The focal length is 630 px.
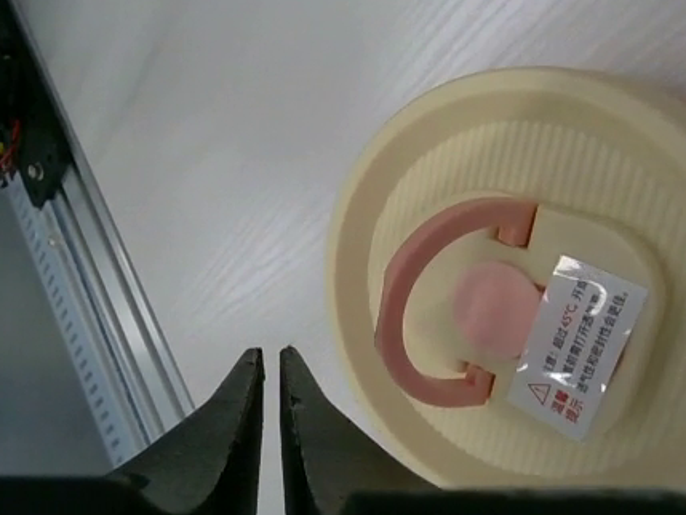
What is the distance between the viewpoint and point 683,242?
0.440 ft

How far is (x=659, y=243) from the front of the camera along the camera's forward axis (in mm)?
138

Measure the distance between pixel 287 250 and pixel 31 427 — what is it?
0.41m

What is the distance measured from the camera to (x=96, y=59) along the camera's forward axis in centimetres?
40.0

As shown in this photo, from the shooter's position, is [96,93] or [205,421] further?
[96,93]

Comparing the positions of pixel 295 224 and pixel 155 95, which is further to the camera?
pixel 155 95

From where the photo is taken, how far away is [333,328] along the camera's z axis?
199mm

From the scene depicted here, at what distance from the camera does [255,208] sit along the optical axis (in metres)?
0.31

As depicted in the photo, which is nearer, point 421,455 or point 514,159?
point 514,159

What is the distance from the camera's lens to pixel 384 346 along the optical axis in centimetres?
15.3

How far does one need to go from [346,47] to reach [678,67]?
0.408 feet

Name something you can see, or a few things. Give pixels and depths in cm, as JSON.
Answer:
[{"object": "cream lid", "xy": [541, 295], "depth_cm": 15.1}]

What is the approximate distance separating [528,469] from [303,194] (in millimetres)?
163

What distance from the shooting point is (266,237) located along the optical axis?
1.013ft

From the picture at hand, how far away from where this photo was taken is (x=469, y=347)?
16.6cm

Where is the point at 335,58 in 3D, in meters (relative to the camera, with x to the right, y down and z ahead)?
(-0.004, -0.083, 0.265)

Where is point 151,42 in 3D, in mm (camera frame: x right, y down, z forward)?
(-111, -124, 354)

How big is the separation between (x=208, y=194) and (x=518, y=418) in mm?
223
